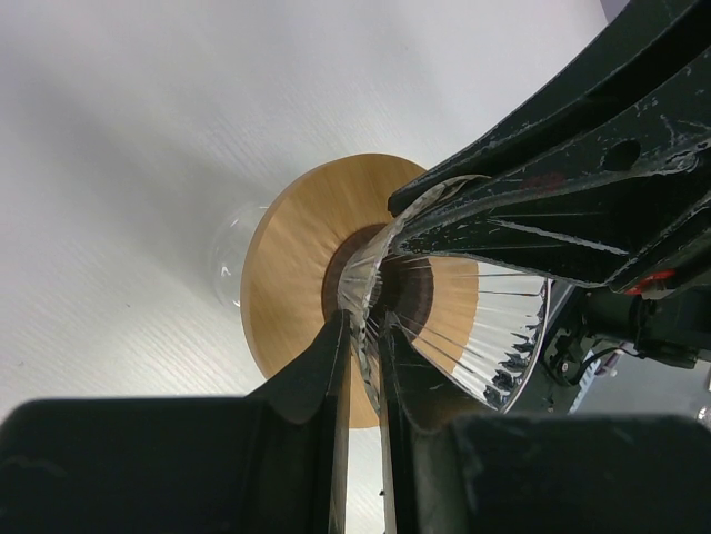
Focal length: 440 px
1. Tell me which of the point at (406, 268) and the point at (601, 162) sits nearer to the lens.
[1] the point at (601, 162)
[2] the point at (406, 268)
[1]
2. How far is the point at (607, 229) located from the point at (406, 268)?
[1] 46 mm
[2] 13 mm
[3] 88 mm
[4] 25 mm
[3]
3. Quick one: depth of the point at (638, 121)?
[1] 54 mm
[2] 206 mm
[3] 403 mm
[4] 105 mm
[4]
